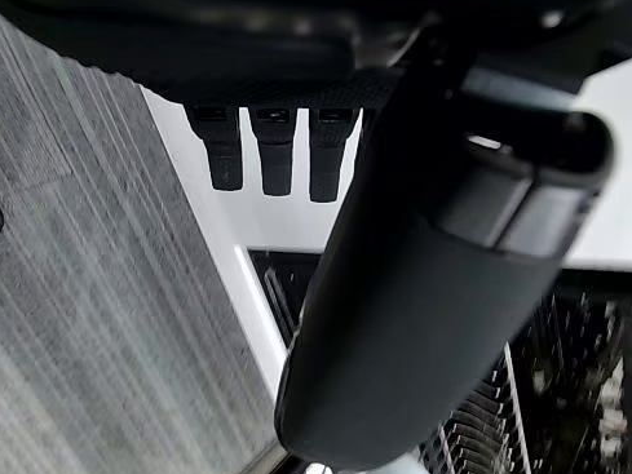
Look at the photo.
In this image, the depth of the spot at pixel (304, 322) is roughly 6.6cm.
The estimated depth of the spot at pixel (432, 456) from the camera is 51.5cm.
The estimated distance from the spot at pixel (18, 439) to the spot at pixel (304, 322) is 66.7cm.
Checking the spot at pixel (38, 187) against the spot at pixel (233, 184), the one with less depth is the spot at pixel (233, 184).
Relative to the camera, the spot at pixel (65, 88) sits at a depth of 54.1cm.
The spot at pixel (432, 456) and the spot at pixel (126, 344) are 48.3cm apart.
